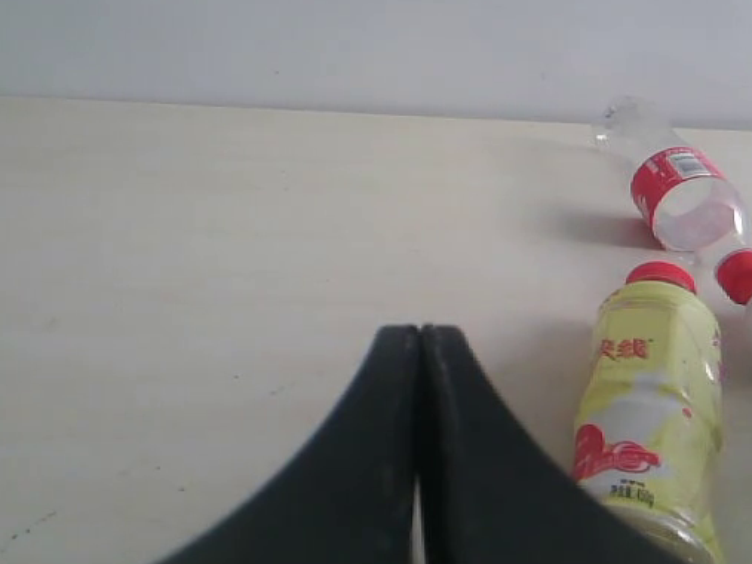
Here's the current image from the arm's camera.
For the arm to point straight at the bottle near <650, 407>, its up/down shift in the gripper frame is 0.125 m down.
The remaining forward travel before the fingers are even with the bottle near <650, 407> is 0.158 m.
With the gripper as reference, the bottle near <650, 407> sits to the right.
